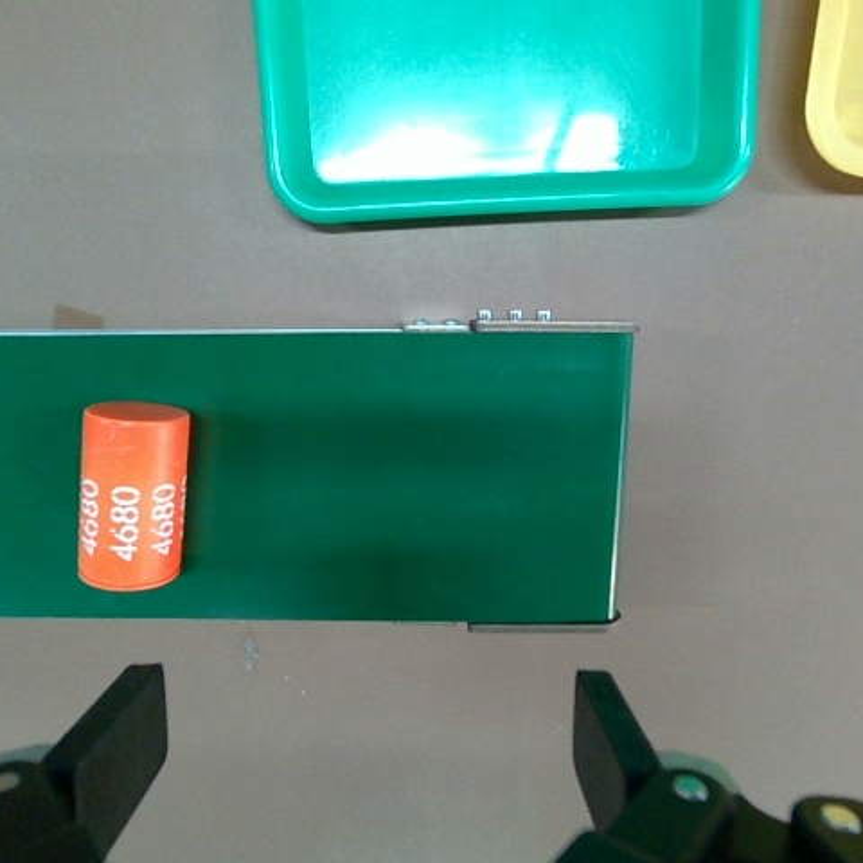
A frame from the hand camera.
distance camera the green tray at pixel <387, 475>
Looks like 0.347 meters.
how should the end effector move to reach the orange cylinder, relative to itself
0.116 meters to the left, 0.039 meters up and 0.154 meters forward, relative to the hand.
Vertical offset of the green tray at pixel <387, 475> w.r.t. gripper axis, end-effector frame.
Approximately 0.018 meters up.
